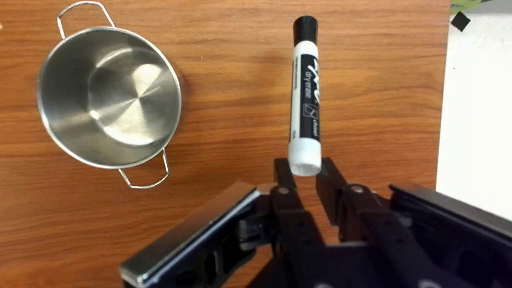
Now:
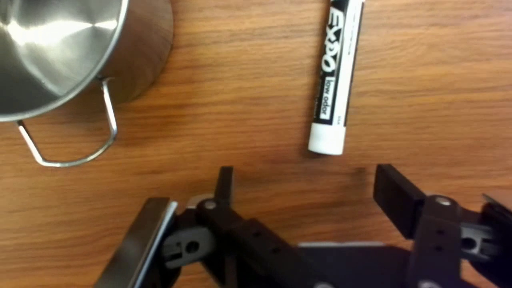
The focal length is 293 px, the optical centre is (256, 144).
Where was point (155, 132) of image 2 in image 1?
[174, 160]
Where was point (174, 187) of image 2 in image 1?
[186, 193]
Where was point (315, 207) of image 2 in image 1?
hidden
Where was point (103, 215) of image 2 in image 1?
[140, 211]
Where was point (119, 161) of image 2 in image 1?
[151, 178]
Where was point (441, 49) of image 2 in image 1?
[343, 112]
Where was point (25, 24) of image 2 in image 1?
[93, 96]
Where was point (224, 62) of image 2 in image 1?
[217, 118]
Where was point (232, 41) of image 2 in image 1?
[222, 107]
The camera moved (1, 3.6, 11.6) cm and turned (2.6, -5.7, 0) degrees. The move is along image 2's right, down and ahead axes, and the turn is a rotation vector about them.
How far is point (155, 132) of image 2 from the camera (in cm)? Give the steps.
Same point in image 1: (174, 160)
Lens distortion: small
Without the rotation = (174, 160) rotated by (-2.6, 5.7, 0) degrees = (204, 173)
Parallax in x = 204 - 155 = 49 px
Pixels from centre = 204 - 256 = -52 px
Depth = (focal length × move right - pixels from centre × move ahead) / parallax = (293 × 1 - (-52) × 11.6) / 49 = (293 - (-603.2)) / 49 = 896.2 / 49 = 18.3 cm
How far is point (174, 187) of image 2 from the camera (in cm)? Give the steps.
Same point in image 1: (186, 193)
Lens distortion: small
Without the rotation = (186, 193) rotated by (-2.6, 5.7, 0) degrees = (216, 206)
Parallax in x = 216 - 174 = 42 px
Pixels from centre = 216 - 256 = -40 px
Depth = (focal length × move right - pixels from centre × move ahead) / parallax = (293 × 1 - (-40) × 11.6) / 42 = (293 - (-464)) / 42 = 757 / 42 = 18.0 cm
